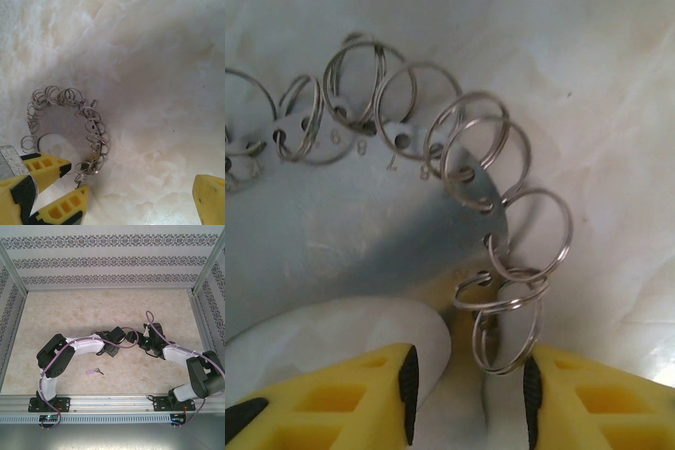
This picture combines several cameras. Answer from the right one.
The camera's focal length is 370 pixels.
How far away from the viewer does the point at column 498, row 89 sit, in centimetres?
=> 9.3 cm
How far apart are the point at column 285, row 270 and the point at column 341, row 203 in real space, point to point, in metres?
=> 0.027 m
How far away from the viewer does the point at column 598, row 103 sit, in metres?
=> 0.087 m
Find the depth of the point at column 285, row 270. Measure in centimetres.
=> 11.0 cm
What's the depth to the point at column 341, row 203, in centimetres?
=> 10.4 cm
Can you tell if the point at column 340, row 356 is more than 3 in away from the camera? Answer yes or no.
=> yes
